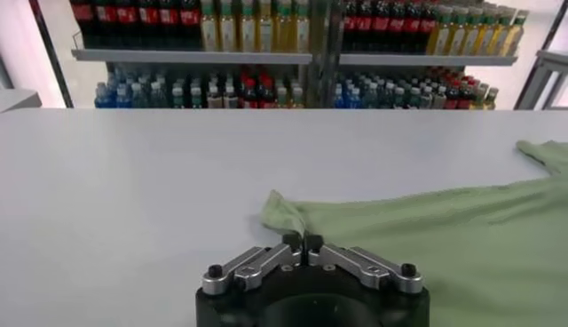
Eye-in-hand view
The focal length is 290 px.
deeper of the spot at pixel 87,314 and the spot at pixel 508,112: spot at pixel 508,112
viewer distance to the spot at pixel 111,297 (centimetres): 17.6
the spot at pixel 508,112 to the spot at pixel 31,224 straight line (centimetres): 65.1
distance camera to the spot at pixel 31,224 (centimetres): 22.2
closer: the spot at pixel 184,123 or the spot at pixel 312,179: spot at pixel 312,179
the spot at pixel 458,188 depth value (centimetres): 28.9
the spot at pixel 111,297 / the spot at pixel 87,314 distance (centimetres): 1.4
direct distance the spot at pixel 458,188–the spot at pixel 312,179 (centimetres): 14.5
